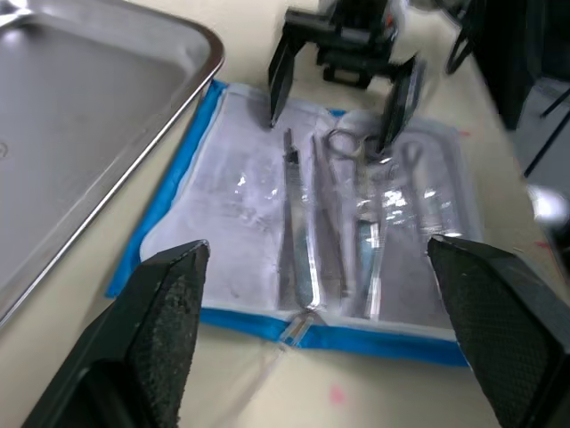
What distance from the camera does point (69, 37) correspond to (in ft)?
0.92

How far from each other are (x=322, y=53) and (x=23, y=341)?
23.2cm

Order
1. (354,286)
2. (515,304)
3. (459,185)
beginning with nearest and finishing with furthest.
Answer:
1. (515,304)
2. (354,286)
3. (459,185)

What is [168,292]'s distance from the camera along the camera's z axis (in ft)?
0.23

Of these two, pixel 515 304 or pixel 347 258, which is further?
pixel 347 258

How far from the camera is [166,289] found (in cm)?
7.1

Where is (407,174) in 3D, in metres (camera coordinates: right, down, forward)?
(0.070, -0.023, 0.202)

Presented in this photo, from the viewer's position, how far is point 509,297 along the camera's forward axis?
66mm

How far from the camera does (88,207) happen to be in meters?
0.18

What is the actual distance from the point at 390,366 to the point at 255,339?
0.183 ft

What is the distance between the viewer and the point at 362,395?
0.445 ft

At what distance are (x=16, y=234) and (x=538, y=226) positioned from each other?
0.904ft

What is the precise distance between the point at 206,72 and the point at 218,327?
0.595 ft

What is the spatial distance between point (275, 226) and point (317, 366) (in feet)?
0.22

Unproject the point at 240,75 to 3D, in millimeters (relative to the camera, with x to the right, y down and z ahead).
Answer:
(-33, -105, 267)

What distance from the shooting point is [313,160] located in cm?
20.7

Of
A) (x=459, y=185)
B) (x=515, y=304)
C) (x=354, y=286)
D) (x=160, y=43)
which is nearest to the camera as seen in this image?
(x=515, y=304)

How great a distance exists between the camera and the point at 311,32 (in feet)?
0.76

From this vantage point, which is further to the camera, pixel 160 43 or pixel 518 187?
pixel 160 43

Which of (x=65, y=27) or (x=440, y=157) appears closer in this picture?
(x=440, y=157)

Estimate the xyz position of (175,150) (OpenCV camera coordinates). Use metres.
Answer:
(-0.065, -0.038, 0.210)

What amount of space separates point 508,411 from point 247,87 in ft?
0.77

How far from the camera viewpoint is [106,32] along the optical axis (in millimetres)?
291
